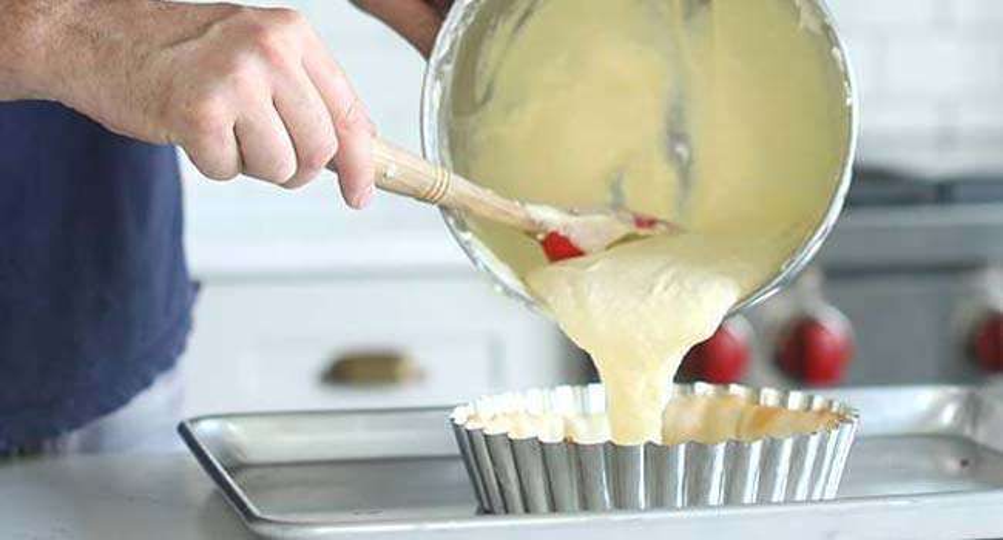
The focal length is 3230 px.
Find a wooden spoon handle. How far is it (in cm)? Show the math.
Pixel: (445, 189)
Endpoints: (374, 159), (545, 232)
Span in the image = √((545 - 374)² + (232 - 159)²) = 186 px
Real span ≈ 10.0 cm
Depth = focal length · real span / span in the image = 3230 · 10.0 / 186 = 173.7 cm
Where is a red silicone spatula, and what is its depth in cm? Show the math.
Pixel: (506, 210)
Endpoints: (377, 167), (673, 229)
Span in the image = √((673 - 377)² + (229 - 167)²) = 302 px
Real span ≈ 17.0 cm
Depth = focal length · real span / span in the image = 3230 · 17.0 / 302 = 181.8 cm
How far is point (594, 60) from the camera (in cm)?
194.1
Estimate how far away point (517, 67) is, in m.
1.932
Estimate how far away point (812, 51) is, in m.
1.857
